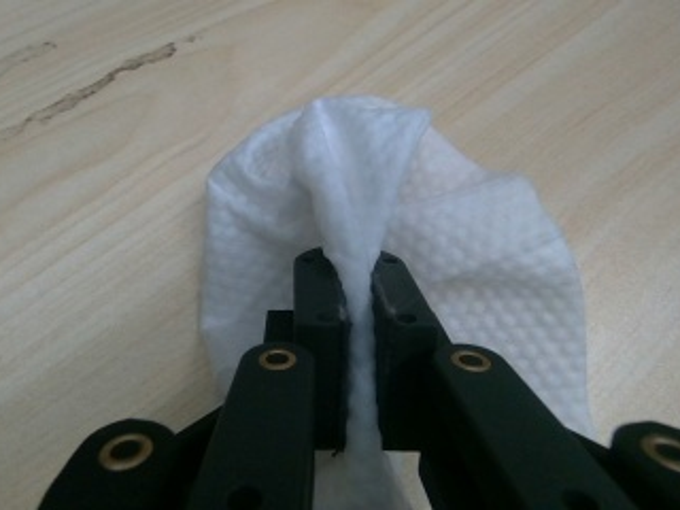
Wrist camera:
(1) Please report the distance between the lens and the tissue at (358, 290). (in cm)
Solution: Approximately 8.6 cm.
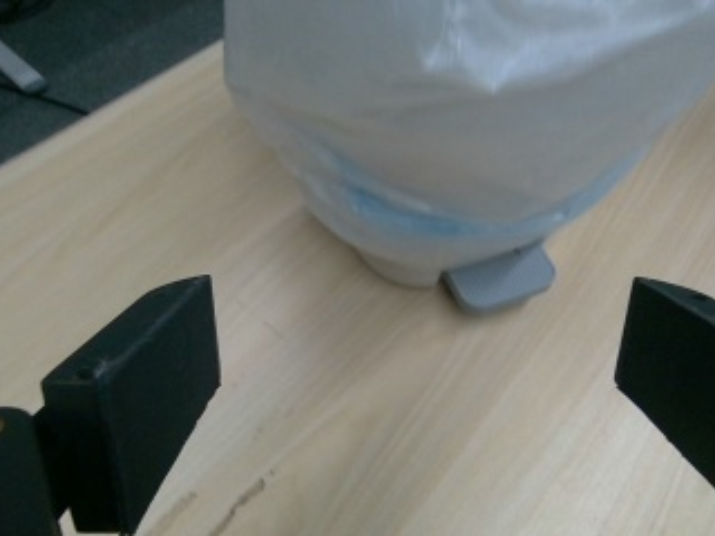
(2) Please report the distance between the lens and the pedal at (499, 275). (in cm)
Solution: Approximately 30.6 cm.
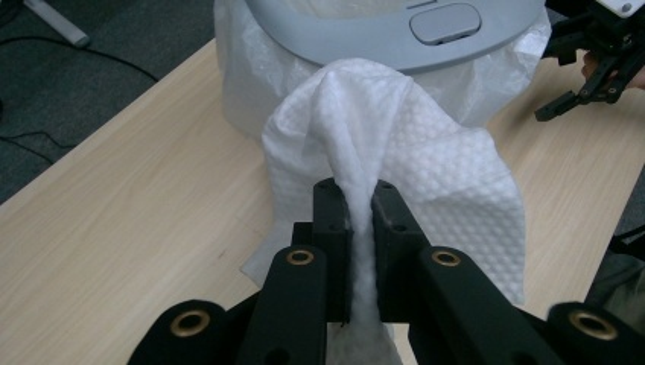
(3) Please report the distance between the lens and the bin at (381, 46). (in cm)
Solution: Approximately 17.2 cm.
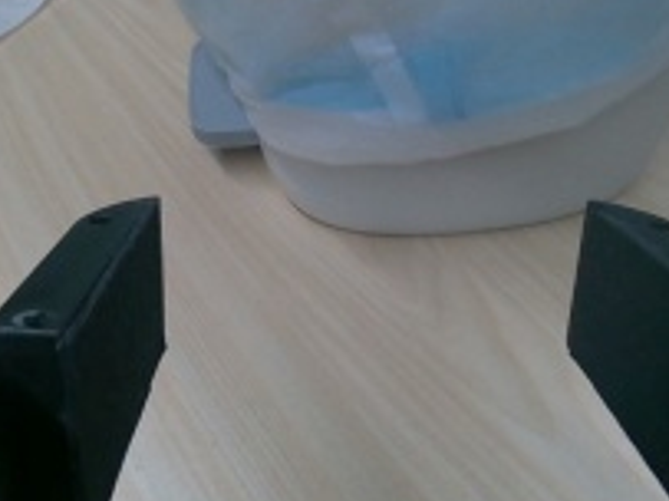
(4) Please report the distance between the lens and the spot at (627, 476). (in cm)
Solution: Approximately 25.7 cm.
